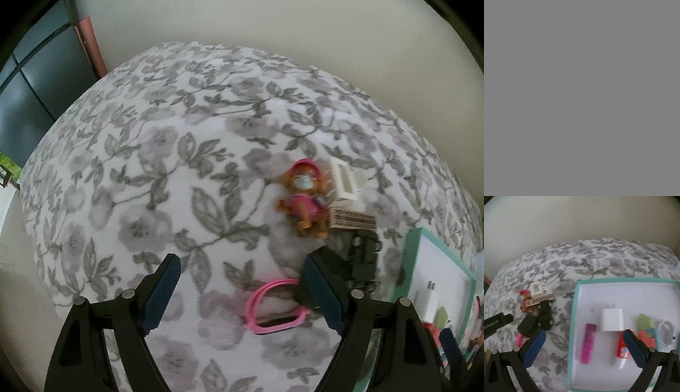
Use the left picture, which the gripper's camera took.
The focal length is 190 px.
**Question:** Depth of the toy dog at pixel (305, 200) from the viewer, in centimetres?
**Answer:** 17.4 cm.

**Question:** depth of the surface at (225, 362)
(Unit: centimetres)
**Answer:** 13.6 cm.

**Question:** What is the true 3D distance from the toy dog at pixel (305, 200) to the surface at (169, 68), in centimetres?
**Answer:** 43.5 cm.

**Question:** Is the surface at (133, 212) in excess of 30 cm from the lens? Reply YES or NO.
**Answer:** NO.

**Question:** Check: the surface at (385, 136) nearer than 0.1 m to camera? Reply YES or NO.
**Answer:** NO.

